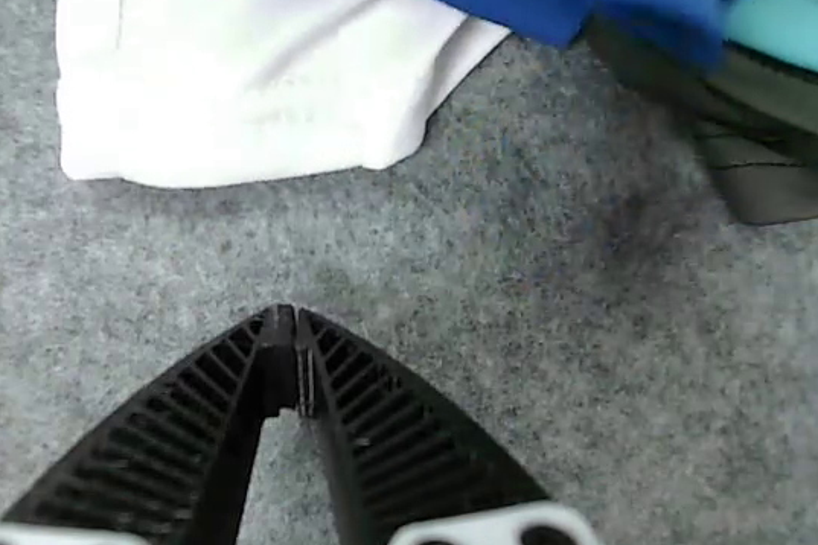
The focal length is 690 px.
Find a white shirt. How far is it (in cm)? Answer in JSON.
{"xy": [249, 84], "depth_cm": 13.7}
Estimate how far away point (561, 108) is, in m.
0.139
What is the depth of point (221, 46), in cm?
13.3
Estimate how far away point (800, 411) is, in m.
0.131
